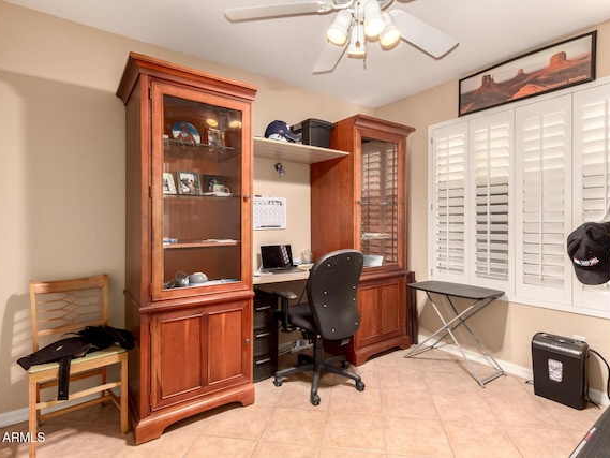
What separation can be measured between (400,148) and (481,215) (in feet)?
3.35

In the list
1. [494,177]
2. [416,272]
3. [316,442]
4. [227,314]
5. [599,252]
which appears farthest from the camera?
[416,272]

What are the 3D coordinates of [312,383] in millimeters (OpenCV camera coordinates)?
(60, 1167, 2486)

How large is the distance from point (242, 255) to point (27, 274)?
4.58 ft

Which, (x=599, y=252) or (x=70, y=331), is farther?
(x=70, y=331)

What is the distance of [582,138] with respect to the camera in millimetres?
2367

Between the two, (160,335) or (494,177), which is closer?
(160,335)

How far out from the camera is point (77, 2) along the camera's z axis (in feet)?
7.01

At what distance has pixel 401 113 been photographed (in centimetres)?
375

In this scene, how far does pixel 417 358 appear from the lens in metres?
3.13

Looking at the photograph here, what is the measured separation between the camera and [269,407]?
2.35 meters

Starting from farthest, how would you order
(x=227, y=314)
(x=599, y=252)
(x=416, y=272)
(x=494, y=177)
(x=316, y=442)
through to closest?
(x=416, y=272), (x=494, y=177), (x=227, y=314), (x=316, y=442), (x=599, y=252)

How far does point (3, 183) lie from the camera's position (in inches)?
84.4

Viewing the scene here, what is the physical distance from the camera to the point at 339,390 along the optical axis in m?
2.55

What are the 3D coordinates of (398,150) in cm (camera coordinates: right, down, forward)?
(96, -80, 336)

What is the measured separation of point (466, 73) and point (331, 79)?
1281mm

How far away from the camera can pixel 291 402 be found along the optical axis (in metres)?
2.40

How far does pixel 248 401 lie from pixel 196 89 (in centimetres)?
218

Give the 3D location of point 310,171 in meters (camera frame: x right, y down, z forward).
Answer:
(0.06, -0.62, 3.52)

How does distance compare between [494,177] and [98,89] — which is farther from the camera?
[494,177]

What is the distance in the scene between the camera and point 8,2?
7.00 ft

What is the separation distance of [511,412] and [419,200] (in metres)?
2.06

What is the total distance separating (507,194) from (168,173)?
2.72 metres
